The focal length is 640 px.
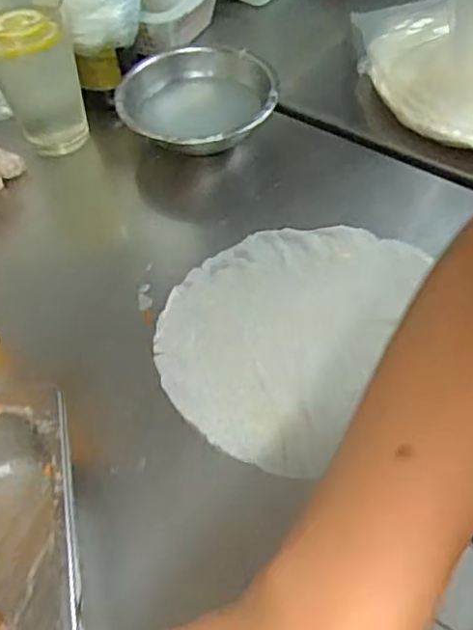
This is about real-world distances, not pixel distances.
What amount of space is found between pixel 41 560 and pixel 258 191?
34.9 centimetres

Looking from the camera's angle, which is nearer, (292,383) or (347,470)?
(347,470)

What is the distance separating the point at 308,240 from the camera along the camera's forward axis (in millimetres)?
545

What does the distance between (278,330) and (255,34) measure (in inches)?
19.40

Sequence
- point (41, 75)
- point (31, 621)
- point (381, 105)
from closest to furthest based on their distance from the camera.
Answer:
point (31, 621)
point (41, 75)
point (381, 105)

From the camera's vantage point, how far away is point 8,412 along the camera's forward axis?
40.7cm

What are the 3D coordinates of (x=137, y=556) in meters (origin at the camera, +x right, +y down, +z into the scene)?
(-0.064, 0.158, 0.435)

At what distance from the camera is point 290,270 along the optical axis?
52.9 centimetres

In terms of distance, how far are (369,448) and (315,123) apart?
477mm

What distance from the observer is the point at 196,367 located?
482 millimetres

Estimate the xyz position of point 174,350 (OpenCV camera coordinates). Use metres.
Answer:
(-0.047, 0.027, 0.491)

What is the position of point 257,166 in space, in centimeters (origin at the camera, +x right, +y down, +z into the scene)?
(2.0, -14.4, 60.8)

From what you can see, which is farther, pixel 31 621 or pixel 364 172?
pixel 364 172

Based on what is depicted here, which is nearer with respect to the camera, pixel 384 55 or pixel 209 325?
pixel 209 325

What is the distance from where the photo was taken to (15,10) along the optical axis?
58.9 cm

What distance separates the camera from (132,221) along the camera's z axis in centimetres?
72.5

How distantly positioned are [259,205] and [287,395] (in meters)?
0.193

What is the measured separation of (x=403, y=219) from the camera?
1.828 feet

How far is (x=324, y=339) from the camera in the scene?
487 millimetres

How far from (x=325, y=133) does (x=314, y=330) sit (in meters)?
0.245

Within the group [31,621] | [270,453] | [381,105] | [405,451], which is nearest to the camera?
[405,451]

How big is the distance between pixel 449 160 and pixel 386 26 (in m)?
0.209

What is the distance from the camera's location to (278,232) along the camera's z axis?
0.552m
